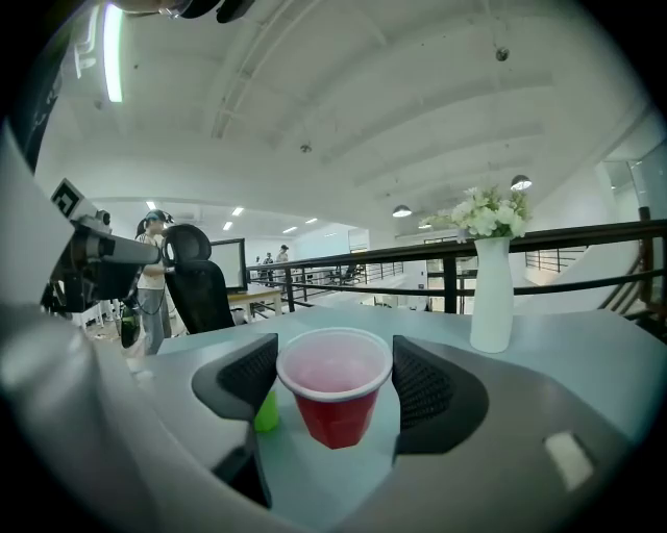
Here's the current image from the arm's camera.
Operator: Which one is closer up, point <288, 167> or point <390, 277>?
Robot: point <288, 167>
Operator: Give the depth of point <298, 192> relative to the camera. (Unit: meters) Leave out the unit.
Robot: 3.54
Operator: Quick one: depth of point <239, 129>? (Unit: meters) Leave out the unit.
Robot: 2.05
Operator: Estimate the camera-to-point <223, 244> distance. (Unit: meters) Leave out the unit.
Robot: 1.20
